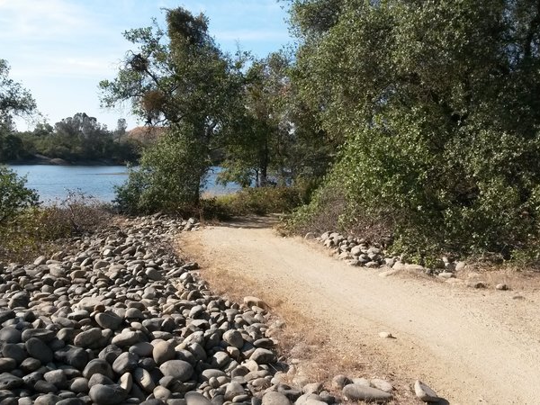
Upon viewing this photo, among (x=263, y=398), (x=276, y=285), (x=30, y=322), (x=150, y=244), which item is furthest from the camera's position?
(x=150, y=244)

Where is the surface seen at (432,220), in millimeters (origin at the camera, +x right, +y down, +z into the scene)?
(3470, 374, 10153)

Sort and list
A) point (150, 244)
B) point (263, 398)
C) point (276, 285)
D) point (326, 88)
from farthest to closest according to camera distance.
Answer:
point (326, 88) > point (150, 244) > point (276, 285) > point (263, 398)

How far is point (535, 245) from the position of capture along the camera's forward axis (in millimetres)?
9227

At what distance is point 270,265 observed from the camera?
399 inches

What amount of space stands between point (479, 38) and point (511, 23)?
1653 millimetres

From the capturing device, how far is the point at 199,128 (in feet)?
57.5

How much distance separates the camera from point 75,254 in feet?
35.1

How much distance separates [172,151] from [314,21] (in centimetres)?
706

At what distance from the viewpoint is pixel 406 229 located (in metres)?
10.3

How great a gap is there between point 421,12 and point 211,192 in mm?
14879

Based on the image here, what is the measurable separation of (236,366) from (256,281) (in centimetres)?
352

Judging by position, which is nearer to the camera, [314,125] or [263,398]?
[263,398]

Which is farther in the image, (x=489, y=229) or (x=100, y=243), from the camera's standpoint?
(x=100, y=243)

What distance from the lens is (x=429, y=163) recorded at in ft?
34.6

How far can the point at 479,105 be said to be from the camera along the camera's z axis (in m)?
10.4

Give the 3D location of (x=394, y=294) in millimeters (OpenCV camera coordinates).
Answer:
(2082, 1539, 7957)

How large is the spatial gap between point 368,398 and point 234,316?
2.64 meters

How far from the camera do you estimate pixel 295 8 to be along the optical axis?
58.4 feet

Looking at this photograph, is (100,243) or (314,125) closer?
(100,243)

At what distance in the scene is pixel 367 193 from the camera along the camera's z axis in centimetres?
1051

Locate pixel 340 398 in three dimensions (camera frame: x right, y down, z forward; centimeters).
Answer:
(69, 190, 465)

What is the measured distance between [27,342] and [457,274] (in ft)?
23.3
